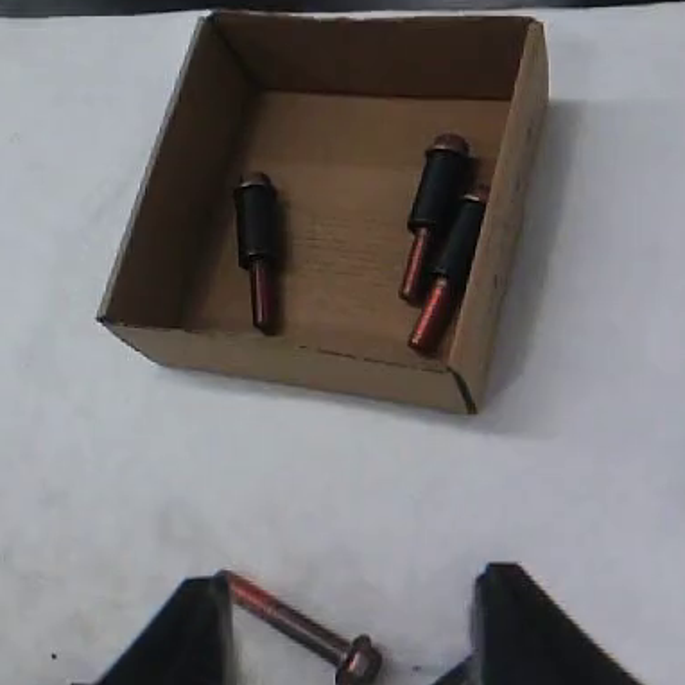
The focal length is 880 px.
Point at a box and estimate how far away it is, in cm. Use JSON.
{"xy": [336, 162], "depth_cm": 40.3}
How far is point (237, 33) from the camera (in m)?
0.39
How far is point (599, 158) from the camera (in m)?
0.36
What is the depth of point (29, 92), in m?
0.47
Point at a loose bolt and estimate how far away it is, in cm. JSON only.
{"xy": [300, 628], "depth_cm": 33.2}
